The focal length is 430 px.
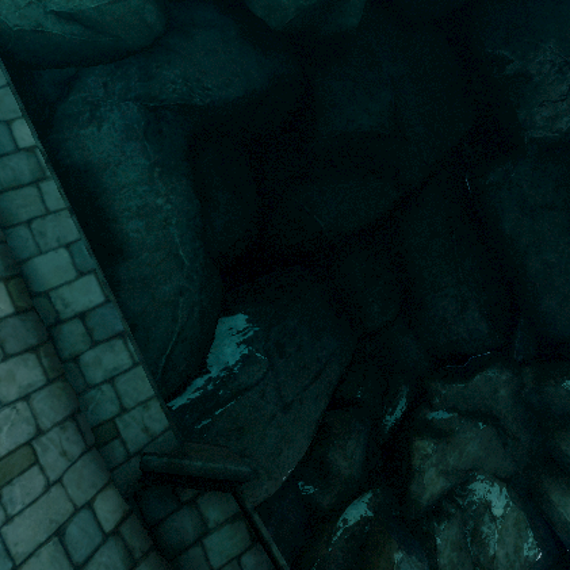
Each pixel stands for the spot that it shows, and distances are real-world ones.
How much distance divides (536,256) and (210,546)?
981 centimetres

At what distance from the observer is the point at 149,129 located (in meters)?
5.57

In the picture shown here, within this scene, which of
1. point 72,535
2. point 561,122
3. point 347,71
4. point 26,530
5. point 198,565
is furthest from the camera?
point 561,122

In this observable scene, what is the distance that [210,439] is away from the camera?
7665 mm

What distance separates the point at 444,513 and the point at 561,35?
11.6 meters

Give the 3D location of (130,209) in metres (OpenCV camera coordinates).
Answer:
(-1.92, -0.98, 5.35)

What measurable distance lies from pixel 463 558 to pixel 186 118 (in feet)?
36.5

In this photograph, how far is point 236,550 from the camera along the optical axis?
4.40 m

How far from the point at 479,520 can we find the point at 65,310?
10749 mm

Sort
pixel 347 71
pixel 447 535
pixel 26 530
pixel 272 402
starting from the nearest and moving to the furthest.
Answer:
pixel 26 530 → pixel 272 402 → pixel 347 71 → pixel 447 535

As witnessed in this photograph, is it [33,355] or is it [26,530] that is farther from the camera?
[33,355]

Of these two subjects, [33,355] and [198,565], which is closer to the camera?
[33,355]

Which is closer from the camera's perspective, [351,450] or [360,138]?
[360,138]

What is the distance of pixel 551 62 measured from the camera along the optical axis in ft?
31.5

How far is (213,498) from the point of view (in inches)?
172

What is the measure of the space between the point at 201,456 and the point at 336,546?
311 inches

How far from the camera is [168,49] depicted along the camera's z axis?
5.48 meters

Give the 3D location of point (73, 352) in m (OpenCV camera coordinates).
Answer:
(-1.91, 0.58, 4.05)

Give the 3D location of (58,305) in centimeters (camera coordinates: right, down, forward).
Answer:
(-206, 16, 404)

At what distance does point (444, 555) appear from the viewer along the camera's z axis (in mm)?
10556

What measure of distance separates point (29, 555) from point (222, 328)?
5.18m

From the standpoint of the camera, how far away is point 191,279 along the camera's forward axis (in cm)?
572

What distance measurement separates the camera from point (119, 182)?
533 cm
